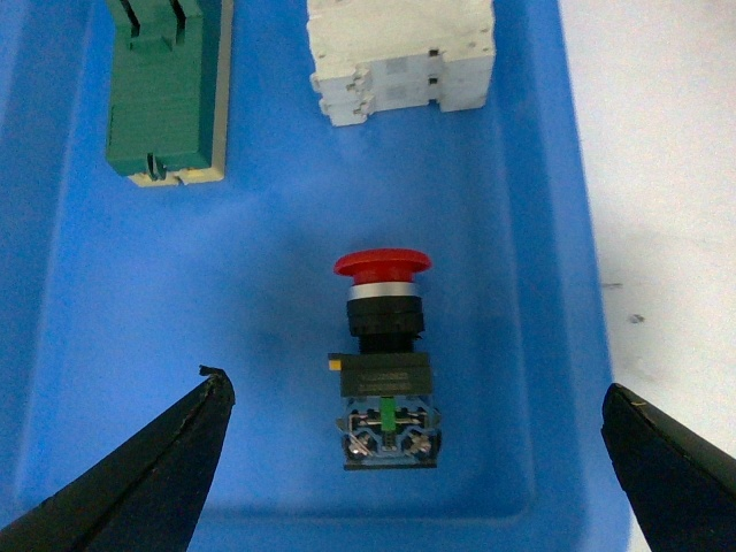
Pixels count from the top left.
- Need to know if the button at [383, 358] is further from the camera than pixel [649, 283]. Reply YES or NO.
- NO
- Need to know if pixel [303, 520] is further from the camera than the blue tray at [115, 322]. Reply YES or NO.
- NO
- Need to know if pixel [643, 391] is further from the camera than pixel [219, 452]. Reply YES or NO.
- YES
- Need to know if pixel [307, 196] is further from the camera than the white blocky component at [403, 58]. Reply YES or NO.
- YES
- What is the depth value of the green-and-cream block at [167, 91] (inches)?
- 7.6 in
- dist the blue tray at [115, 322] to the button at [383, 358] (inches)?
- 5.0 in
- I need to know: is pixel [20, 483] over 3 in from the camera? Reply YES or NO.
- YES
